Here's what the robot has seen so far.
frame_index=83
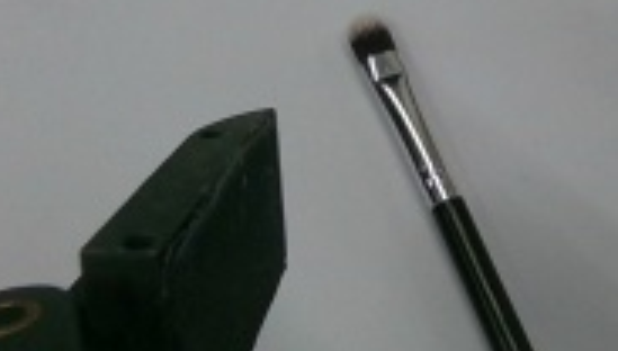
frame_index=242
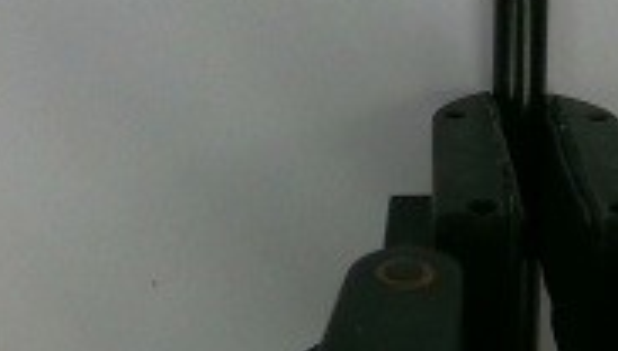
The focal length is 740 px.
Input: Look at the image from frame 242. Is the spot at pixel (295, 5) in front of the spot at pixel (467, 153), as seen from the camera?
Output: No
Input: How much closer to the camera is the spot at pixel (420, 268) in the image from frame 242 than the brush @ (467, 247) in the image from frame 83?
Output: 3.2 inches
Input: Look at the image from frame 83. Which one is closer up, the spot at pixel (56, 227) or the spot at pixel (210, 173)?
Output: The spot at pixel (210, 173)
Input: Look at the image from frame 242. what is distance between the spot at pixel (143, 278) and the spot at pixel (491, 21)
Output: 2.6 inches
